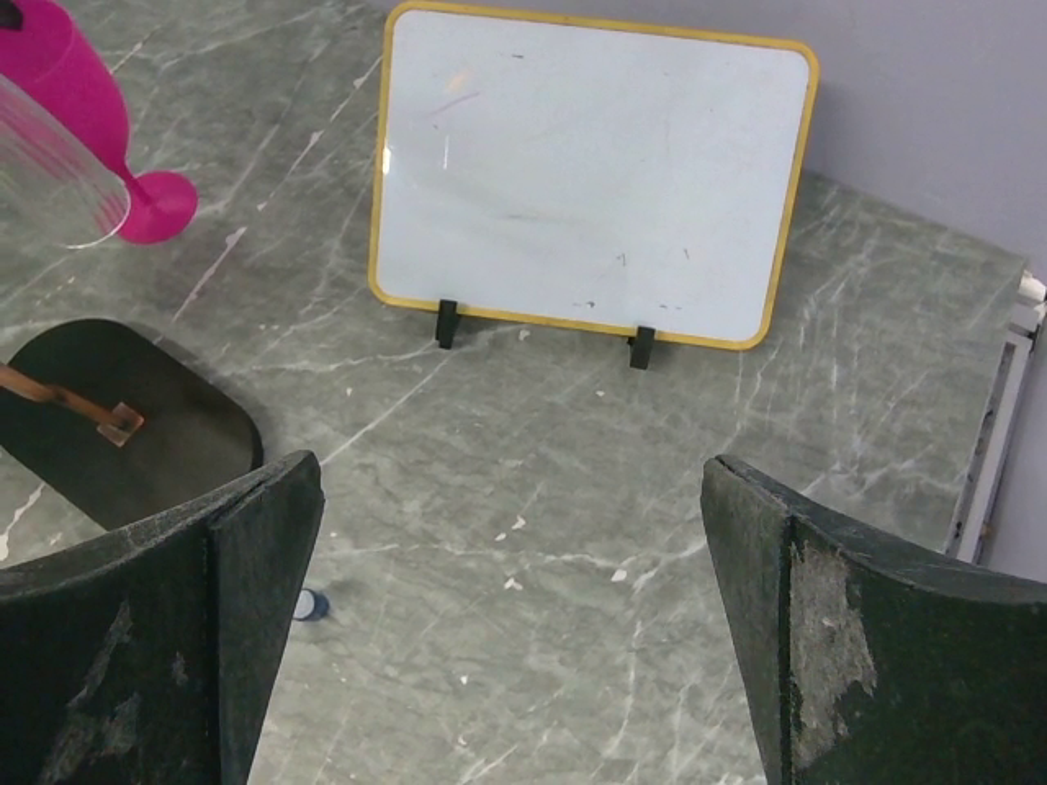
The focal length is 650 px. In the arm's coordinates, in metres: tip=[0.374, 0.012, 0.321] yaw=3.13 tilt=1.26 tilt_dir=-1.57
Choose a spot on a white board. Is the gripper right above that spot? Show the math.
White board: at (583, 172)
Going straight down, the gripper lands at: (537, 578)
Offset right in the image ≈ 0.032 m
Offset up in the image ≈ 0.270 m
Image right, in the arm's axes = (cos(yaw), sin(yaw)) = (cos(3.13), sin(3.13)) = (-1.000, 0.012)
Image up, in the arm's axes = (-sin(yaw), cos(yaw)) = (-0.012, -1.000)
Move = offset right · image right + offset up · image up = 0.032 · (-1.000, 0.012) + 0.270 · (-0.012, -1.000) = (-0.035, -0.270) m
New position = tip + move = (0.374, 0.012) + (-0.035, -0.270) = (0.339, -0.258) m
Distance to move = √((-0.035)² + (-0.270)²) = 0.272 m
Lined up (within 0.02 m)? 0.272 ≥ 0.02, so no
